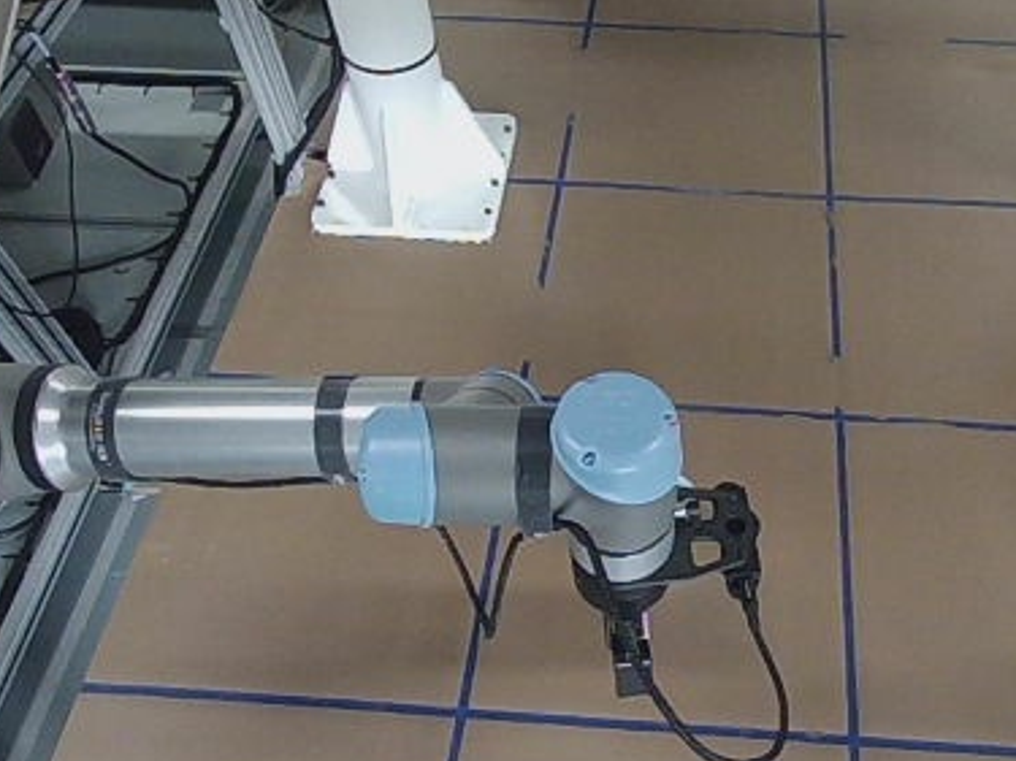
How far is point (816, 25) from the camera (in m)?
1.718
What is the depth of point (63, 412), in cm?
71.5
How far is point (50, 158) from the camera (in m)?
2.579
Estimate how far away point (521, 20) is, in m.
1.718
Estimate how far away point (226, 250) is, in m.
2.563
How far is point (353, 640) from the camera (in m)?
1.068
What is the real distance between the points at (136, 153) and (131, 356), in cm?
67.2
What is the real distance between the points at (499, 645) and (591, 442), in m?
0.551
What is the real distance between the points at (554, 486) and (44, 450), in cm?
39.0
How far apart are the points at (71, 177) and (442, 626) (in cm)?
219.9
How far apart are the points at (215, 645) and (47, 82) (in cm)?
131.3
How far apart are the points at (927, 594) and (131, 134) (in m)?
2.483
